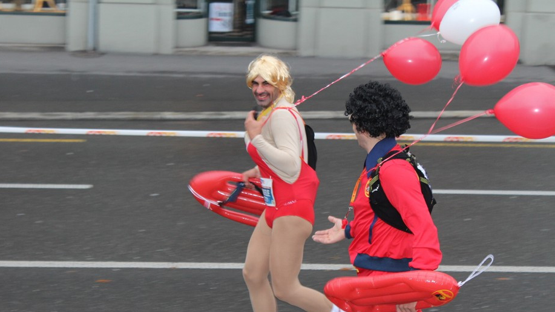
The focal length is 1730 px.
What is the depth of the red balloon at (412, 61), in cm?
990.6
